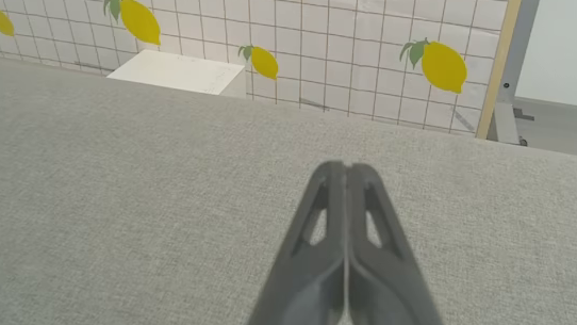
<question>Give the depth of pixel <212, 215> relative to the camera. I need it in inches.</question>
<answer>About 13 inches from the camera.</answer>
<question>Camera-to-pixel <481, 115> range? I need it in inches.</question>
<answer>Estimated at 34 inches.</answer>
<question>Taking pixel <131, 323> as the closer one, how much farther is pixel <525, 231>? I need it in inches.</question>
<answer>My estimate is 2 inches.</answer>
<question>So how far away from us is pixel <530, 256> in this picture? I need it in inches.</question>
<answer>12 inches.</answer>
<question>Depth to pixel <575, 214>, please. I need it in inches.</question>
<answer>Roughly 13 inches from the viewpoint.</answer>
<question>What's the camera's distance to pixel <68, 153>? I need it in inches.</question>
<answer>15 inches from the camera.</answer>
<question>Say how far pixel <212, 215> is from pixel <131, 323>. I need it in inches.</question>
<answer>3 inches or so.</answer>
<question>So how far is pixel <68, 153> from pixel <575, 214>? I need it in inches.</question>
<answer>About 14 inches apart.</answer>
